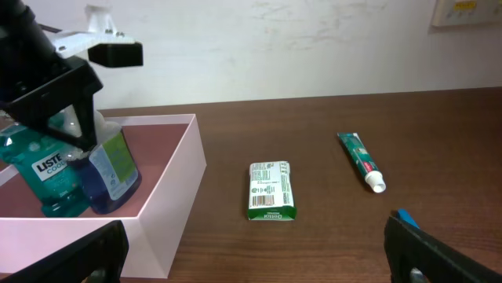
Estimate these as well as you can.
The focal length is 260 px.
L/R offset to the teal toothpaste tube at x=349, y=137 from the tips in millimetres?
right by 164 millimetres
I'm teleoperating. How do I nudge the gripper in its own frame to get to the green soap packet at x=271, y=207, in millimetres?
right by 24 millimetres / down by 119 millimetres / forward by 162 millimetres
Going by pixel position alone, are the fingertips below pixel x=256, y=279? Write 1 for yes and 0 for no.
0
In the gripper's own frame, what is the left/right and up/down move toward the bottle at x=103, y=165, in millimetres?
left by 181 millimetres / down by 87 millimetres
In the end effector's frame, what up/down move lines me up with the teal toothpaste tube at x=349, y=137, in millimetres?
down by 99 millimetres
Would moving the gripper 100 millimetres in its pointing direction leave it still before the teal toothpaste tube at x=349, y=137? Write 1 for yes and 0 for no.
1
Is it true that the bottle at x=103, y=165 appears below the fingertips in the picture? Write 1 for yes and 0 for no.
0
